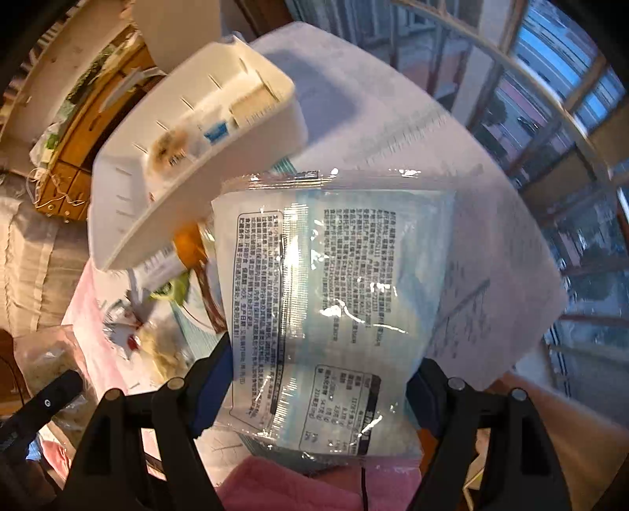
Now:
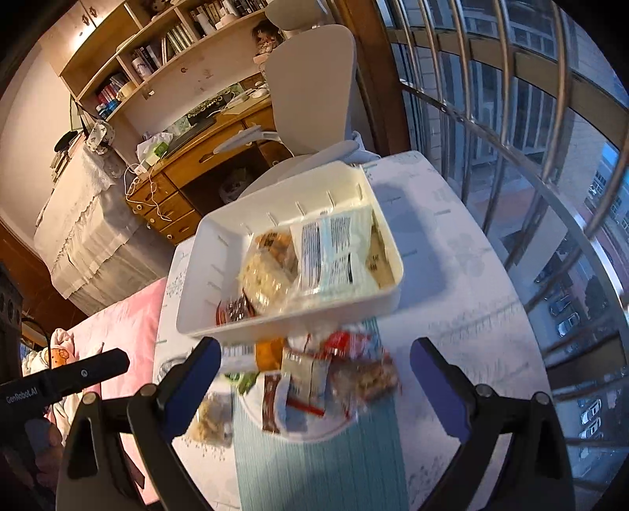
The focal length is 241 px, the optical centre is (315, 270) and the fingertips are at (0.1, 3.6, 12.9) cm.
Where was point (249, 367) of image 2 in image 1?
[175, 268]
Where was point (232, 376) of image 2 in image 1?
[165, 290]
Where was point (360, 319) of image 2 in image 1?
[271, 165]
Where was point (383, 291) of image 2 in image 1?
[275, 110]
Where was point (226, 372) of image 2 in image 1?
[156, 288]
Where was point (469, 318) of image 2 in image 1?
[392, 129]
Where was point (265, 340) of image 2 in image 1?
[182, 231]
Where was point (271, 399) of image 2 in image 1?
[208, 291]
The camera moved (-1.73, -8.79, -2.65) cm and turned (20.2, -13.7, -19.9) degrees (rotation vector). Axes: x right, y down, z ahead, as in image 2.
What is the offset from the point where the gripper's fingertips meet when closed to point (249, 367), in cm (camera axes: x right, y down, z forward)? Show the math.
In image 1: (175, 268)
Lens distortion: too large to triangulate
Estimated depth: about 29.7 cm
Right of the camera: about -8.9 cm
Down from the camera: about 13.0 cm
From the fingertips = (right, down, depth) - fingertips = (-8.9, 13.0, 29.7) - (0.1, 3.6, 12.9) = (-9.0, 9.4, 16.8) cm
Would the fingertips close on that exact spot? no
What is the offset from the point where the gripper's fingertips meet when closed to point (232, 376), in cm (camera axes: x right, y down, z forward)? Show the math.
In image 1: (165, 290)
Lens distortion: too large to triangulate
Estimated depth: about 30.6 cm
Right of the camera: about -11.8 cm
Down from the camera: about 15.2 cm
From the fingertips = (right, down, depth) - fingertips = (-11.8, 15.2, 30.6) - (0.1, 3.6, 12.9) = (-11.9, 11.6, 17.7) cm
Would the fingertips close on that exact spot? no
